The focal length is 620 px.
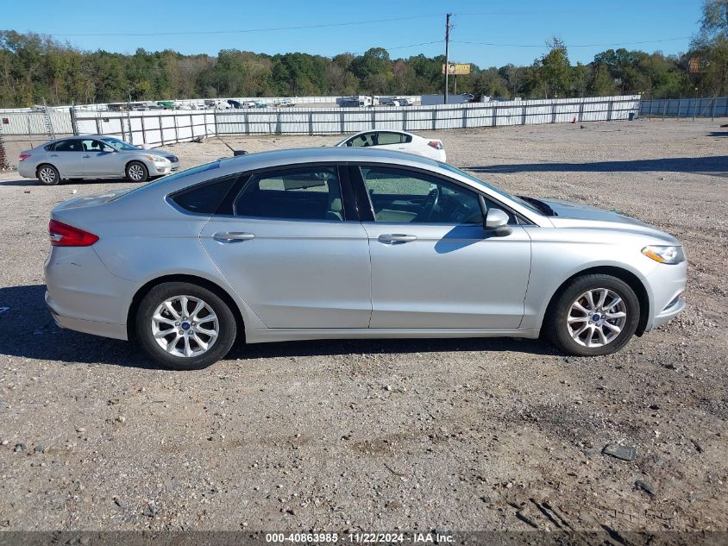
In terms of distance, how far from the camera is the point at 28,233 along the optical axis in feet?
34.0

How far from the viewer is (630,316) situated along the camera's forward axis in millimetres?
4999

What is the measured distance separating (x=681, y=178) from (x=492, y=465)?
51.5 ft

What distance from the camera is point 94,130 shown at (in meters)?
29.9

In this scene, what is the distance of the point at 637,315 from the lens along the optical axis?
499 cm

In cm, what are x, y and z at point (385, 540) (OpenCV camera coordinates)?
(10, 128, 299)

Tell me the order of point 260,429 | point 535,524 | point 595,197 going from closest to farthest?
1. point 535,524
2. point 260,429
3. point 595,197

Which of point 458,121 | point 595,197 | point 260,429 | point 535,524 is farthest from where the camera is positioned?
point 458,121

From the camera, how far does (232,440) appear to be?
3.89 m

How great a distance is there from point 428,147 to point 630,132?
27.2 meters

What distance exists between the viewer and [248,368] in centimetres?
496

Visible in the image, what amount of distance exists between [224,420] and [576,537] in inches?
89.6

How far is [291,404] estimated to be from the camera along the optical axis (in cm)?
434

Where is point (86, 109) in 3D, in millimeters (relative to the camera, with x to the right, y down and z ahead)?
(-20620, -12187, 46325)

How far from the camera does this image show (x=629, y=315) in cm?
500

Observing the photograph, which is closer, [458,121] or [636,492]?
[636,492]

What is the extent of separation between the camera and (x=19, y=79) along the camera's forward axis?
74.2 m

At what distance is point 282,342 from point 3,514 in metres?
2.59

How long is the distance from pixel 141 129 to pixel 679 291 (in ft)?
91.7

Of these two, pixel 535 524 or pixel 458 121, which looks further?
pixel 458 121

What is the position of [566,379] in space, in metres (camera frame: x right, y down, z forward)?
(1.53, 0.81, 4.70)

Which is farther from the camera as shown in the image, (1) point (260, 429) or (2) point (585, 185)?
(2) point (585, 185)

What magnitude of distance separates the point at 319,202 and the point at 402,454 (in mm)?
2099
